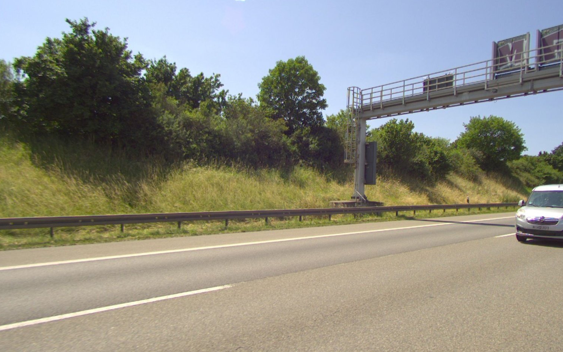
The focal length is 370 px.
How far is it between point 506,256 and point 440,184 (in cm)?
3068

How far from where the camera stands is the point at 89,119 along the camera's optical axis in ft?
64.2

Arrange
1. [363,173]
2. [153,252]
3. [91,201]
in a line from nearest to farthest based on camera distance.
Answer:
[153,252] < [91,201] < [363,173]

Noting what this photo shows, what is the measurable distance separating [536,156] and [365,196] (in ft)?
187

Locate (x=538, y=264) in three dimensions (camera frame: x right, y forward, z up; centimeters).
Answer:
(538, 775, -178)

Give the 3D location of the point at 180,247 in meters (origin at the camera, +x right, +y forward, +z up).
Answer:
(-2.67, 9.82, -1.82)

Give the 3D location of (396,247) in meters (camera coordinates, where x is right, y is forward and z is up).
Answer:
(3.06, 9.87, -1.84)

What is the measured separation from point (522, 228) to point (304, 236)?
684 centimetres

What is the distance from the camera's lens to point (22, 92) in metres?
19.4

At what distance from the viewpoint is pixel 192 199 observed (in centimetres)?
1810

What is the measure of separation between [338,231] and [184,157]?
468 inches

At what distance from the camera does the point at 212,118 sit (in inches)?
1011

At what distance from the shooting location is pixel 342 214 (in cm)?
2169

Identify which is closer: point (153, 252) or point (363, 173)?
point (153, 252)

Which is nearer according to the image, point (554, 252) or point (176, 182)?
point (554, 252)

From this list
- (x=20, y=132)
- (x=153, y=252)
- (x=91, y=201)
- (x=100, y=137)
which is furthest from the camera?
(x=100, y=137)

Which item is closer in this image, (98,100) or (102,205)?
(102,205)

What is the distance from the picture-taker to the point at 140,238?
38.2 feet

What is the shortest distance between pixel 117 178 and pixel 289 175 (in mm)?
11258

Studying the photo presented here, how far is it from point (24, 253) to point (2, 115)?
14.9 metres

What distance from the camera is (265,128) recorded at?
2638 centimetres

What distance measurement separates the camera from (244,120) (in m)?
25.0

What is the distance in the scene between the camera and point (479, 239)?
12.1 m
